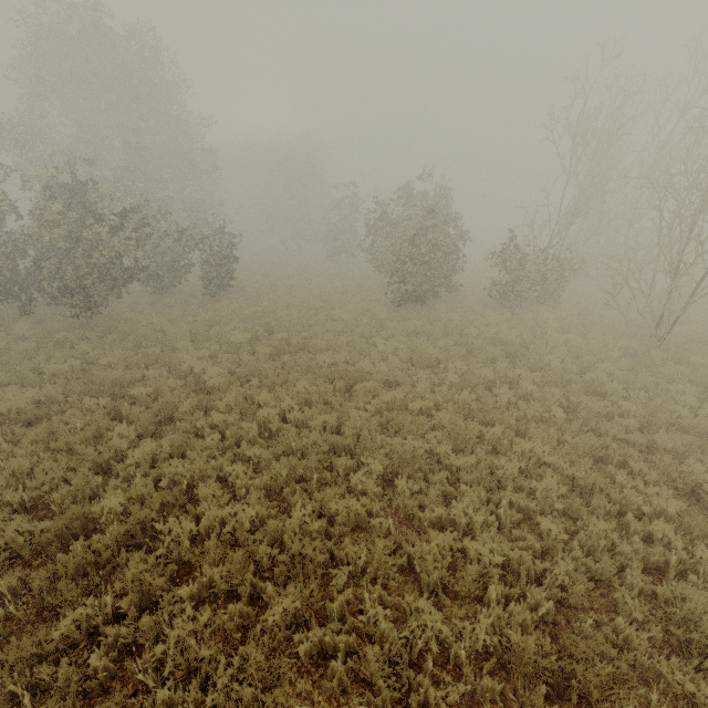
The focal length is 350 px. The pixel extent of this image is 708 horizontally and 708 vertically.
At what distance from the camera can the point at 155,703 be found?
361 cm

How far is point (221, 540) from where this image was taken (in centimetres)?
552

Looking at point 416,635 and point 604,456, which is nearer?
point 416,635

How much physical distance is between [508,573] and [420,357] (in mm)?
7574

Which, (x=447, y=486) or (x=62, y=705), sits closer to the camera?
(x=62, y=705)

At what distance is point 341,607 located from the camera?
14.9ft

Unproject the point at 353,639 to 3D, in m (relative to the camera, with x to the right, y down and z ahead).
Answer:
(-0.01, 3.18, 3.94)

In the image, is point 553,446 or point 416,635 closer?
point 416,635

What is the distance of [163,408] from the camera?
352 inches

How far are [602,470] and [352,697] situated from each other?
6.36 meters

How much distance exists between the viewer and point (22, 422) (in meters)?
8.55

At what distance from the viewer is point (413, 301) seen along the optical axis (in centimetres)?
1892

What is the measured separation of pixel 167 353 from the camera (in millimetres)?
11680

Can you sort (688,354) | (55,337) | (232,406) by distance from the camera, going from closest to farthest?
1. (232,406)
2. (688,354)
3. (55,337)

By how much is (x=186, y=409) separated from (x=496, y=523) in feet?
23.4

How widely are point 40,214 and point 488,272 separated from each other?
93.1 feet

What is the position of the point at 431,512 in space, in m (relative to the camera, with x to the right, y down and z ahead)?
(1.27, 2.58, 5.76)

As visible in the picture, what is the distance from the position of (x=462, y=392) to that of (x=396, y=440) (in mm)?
2615

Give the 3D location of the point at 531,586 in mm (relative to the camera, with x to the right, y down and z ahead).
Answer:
(2281, 2991, 4547)

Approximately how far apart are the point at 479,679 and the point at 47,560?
20.0 feet

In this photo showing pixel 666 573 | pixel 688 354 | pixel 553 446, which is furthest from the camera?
pixel 688 354

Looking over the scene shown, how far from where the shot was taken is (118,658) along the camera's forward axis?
4.11 meters

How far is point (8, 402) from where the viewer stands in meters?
8.32
